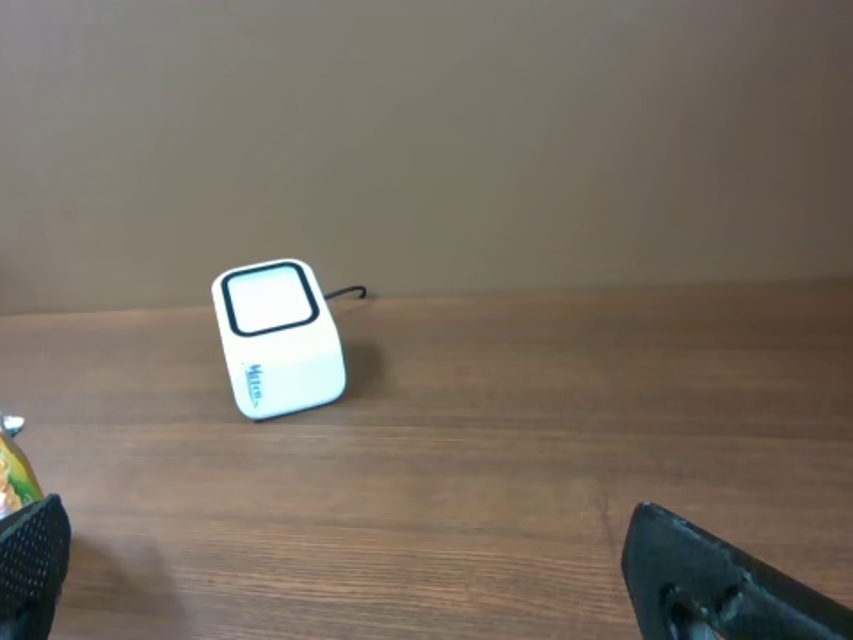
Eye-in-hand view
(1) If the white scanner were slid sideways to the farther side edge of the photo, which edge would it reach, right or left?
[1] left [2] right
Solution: 2
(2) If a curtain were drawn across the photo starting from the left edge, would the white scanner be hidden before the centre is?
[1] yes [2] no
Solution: 1
